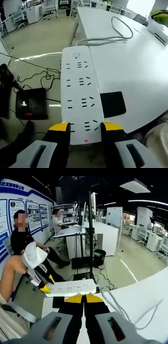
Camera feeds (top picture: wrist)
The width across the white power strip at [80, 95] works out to 7 cm.
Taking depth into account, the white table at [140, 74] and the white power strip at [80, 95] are 20 cm apart.
